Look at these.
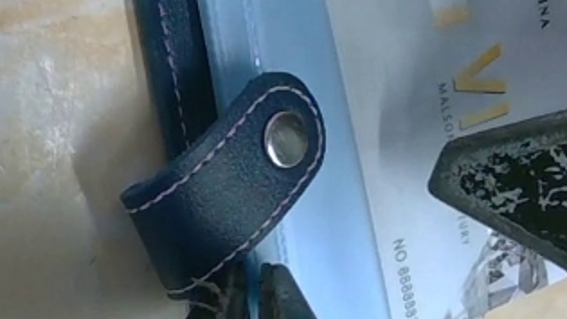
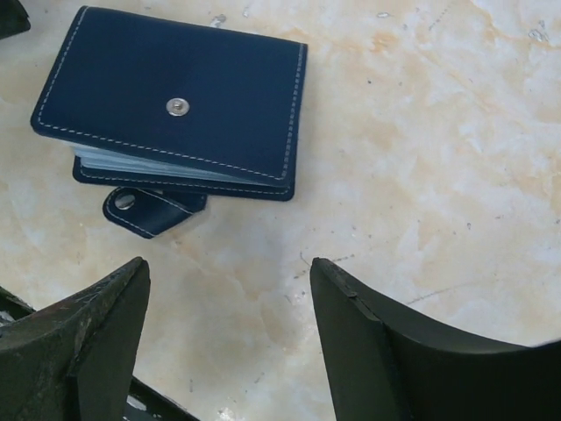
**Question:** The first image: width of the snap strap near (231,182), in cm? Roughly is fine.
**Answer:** 2 centimeters

